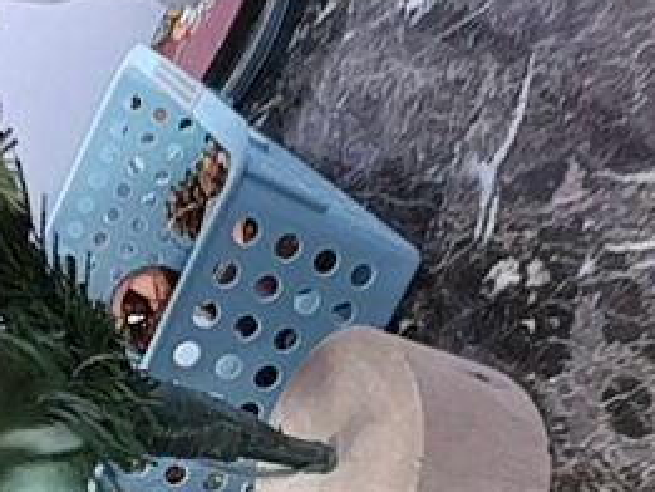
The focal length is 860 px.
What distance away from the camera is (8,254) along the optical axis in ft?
0.558

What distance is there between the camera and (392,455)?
208 millimetres

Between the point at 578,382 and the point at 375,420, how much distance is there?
58 mm

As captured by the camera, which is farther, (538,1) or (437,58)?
(437,58)

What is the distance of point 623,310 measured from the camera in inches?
8.83

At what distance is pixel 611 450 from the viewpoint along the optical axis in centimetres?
21.1

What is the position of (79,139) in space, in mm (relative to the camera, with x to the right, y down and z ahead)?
(-220, -93, 736)

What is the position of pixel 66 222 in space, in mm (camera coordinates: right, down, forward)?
(-139, -13, 443)

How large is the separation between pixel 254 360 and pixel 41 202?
0.495 meters

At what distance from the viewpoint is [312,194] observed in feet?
0.893

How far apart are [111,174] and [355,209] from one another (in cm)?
19.9

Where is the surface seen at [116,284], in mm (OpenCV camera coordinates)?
(-116, 21, 464)

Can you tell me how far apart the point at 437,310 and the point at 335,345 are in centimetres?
5.9

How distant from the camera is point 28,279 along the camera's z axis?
0.171m

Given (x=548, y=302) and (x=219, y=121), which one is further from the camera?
(x=219, y=121)

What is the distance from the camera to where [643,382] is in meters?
0.210

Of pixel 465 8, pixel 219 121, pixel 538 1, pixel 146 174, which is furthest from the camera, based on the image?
pixel 146 174

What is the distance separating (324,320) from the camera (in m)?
0.290

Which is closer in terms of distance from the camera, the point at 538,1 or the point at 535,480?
the point at 535,480

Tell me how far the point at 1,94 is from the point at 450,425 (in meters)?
0.611

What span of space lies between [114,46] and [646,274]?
0.632m

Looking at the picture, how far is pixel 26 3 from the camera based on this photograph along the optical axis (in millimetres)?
714

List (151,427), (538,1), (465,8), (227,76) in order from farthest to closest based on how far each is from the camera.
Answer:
(227,76) → (465,8) → (538,1) → (151,427)
